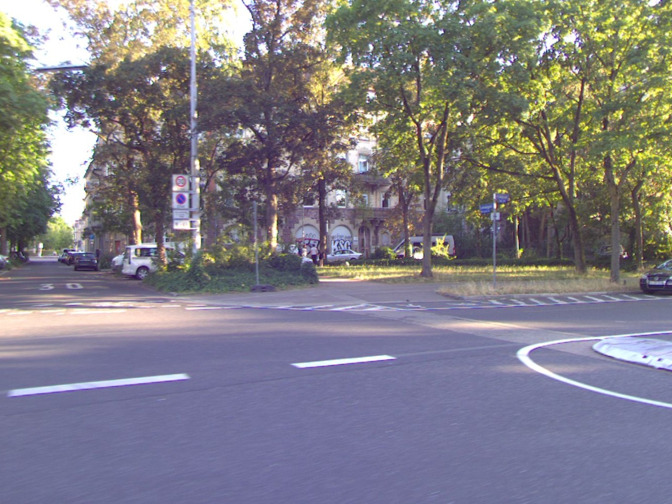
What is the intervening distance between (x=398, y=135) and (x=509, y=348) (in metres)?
14.6

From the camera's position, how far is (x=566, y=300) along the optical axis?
17324 mm

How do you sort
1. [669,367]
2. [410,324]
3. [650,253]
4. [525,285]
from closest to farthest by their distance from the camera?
[669,367] < [410,324] < [525,285] < [650,253]

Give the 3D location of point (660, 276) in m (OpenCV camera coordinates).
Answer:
(12.05, 0.86, 20.84)

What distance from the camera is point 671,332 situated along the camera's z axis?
10291mm

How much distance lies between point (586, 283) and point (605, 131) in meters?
6.03

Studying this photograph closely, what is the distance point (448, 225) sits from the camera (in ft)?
169

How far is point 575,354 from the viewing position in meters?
7.89

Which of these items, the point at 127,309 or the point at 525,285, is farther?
the point at 525,285

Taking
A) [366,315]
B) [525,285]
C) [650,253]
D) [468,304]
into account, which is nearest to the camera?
[366,315]

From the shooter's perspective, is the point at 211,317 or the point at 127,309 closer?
the point at 211,317

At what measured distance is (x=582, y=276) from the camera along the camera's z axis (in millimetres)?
26986

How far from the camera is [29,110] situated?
616 inches

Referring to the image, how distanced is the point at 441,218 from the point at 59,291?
139ft

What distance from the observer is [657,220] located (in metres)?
33.6

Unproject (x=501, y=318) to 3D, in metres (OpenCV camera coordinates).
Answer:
(3.67, 1.42, 12.19)

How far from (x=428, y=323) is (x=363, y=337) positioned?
2.30 m

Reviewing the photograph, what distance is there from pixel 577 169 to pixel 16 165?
117 feet

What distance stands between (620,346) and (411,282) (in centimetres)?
1400

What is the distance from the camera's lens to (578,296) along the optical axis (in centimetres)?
1916

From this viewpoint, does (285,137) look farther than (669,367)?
Yes

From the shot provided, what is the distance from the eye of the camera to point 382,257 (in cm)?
3840

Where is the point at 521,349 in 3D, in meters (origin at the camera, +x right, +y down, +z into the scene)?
(2.79, 1.42, 8.31)
